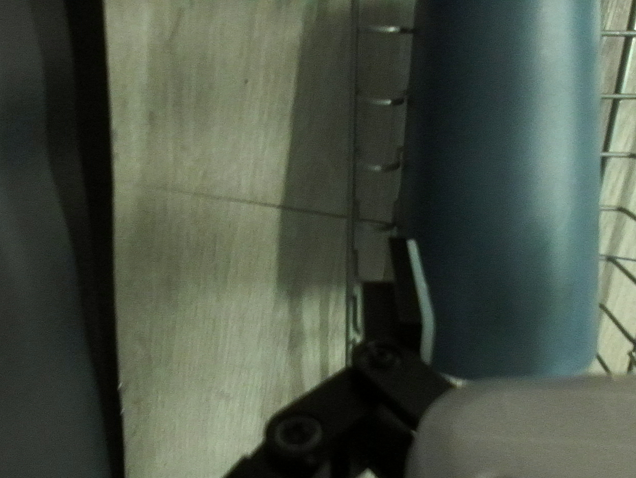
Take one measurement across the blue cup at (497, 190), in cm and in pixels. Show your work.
Physical size ≈ 7.5 cm
Edge pixels: (402, 190), (599, 190)
Size in pixels = 599 - 402 = 197 px
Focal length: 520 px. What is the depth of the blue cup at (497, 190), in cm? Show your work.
Distance from the camera = focal length · physical size / size in pixels = 520 · 7.5 / 197 = 19.8 cm
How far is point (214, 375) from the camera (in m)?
0.334
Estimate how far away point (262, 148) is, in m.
0.276
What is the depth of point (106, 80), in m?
0.272
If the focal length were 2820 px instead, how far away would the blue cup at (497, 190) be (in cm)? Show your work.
Distance from the camera = focal length · physical size / size in pixels = 2820 · 7.5 / 197 = 107.4 cm
